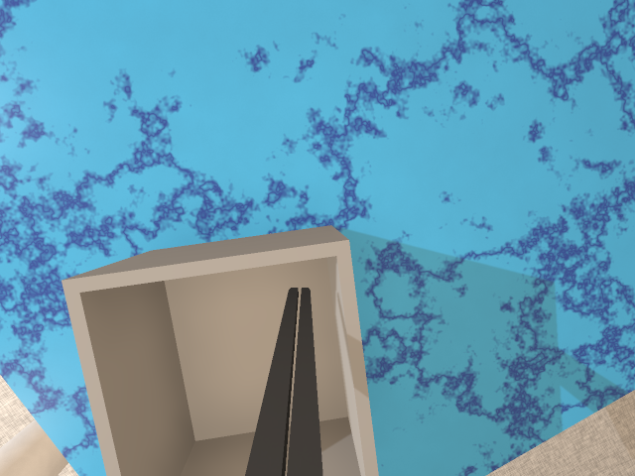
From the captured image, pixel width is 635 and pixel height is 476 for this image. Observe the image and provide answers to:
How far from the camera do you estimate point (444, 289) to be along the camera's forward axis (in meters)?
0.220

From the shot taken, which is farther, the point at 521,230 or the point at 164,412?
the point at 521,230

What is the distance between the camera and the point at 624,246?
222 millimetres

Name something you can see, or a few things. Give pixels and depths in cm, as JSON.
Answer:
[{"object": "bin", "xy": [217, 352], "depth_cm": 21.4}]

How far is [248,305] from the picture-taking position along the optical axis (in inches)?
8.32

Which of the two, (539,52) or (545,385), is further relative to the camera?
(545,385)

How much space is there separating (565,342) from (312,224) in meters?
0.190

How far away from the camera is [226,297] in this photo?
0.689 feet

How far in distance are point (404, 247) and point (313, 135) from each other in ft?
0.298

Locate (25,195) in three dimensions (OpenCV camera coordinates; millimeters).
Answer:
(-175, -25, 200)

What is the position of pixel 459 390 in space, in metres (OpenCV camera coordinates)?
(0.097, 0.104, 0.228)

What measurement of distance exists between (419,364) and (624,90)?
0.217 m

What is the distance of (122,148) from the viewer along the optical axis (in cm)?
20.0

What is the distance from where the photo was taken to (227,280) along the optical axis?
0.209 meters

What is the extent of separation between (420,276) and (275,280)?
94 millimetres

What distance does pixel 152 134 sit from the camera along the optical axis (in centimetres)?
20.0

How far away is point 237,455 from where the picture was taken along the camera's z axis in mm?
202

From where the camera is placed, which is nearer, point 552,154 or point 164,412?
point 164,412
